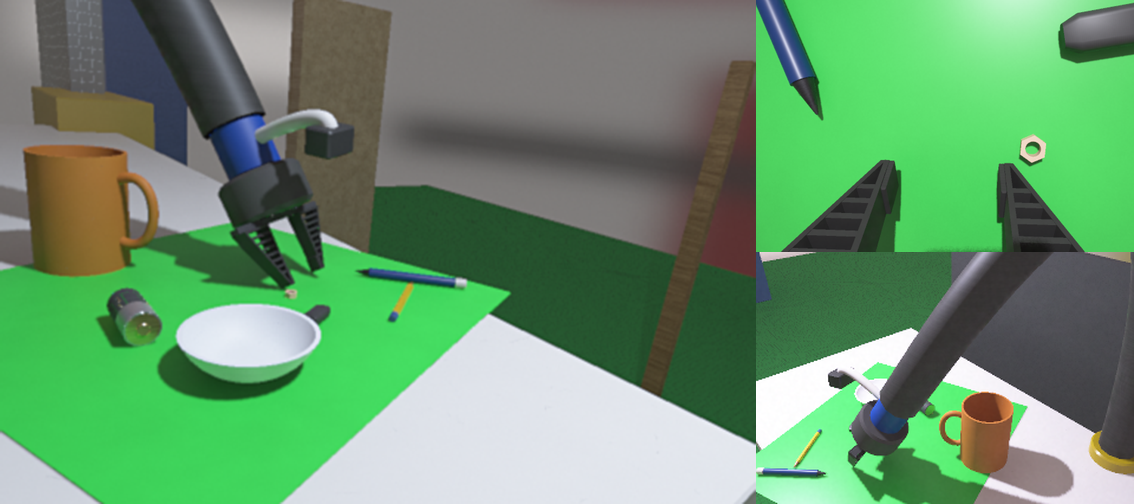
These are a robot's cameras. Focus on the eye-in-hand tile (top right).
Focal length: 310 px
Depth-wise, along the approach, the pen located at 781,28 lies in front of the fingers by 33 mm.
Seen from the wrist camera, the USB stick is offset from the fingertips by 63 mm right.
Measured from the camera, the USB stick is 113 mm away.
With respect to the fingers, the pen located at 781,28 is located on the left.
